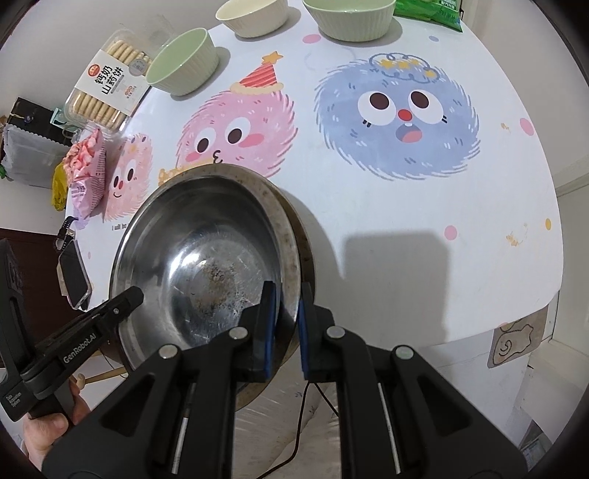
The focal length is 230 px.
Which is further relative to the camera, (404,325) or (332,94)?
(332,94)

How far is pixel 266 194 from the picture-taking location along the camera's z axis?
0.128 m

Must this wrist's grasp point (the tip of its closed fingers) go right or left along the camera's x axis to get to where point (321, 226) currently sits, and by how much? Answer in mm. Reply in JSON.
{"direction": "right", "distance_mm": 31}

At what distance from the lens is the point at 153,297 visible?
0.586 feet

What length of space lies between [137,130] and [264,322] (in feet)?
1.321

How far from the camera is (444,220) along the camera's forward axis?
16.1 centimetres

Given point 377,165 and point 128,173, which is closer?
point 377,165

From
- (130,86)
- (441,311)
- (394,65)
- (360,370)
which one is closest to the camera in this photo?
(360,370)

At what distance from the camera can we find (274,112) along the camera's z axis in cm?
22.2

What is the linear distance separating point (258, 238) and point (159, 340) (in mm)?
131

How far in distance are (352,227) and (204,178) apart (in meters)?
0.125

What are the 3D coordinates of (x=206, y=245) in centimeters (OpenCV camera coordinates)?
(-6.6, 1.1, 18.2)

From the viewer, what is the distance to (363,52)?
19.6 cm

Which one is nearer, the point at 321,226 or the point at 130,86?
the point at 321,226

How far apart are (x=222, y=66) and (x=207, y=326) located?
0.339m

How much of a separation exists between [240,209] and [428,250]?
6.16 inches

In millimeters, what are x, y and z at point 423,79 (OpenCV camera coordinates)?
(153, -168, 171)

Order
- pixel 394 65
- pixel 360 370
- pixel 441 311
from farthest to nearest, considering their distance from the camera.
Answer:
pixel 394 65 → pixel 441 311 → pixel 360 370

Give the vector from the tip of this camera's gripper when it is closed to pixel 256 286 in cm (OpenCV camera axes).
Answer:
(-2.1, 0.3, 3.2)

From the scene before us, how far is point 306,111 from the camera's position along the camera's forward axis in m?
0.211

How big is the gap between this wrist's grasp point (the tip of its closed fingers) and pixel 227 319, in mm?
67

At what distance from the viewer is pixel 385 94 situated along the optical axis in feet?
0.608

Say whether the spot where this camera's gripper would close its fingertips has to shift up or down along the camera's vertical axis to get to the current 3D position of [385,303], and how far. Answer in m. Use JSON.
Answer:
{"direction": "down", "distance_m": 0.024}

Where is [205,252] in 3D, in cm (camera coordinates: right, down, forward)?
(-6.6, 1.7, 18.2)

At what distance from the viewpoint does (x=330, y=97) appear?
204 millimetres

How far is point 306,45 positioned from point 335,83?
0.088m

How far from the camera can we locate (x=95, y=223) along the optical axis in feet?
1.083
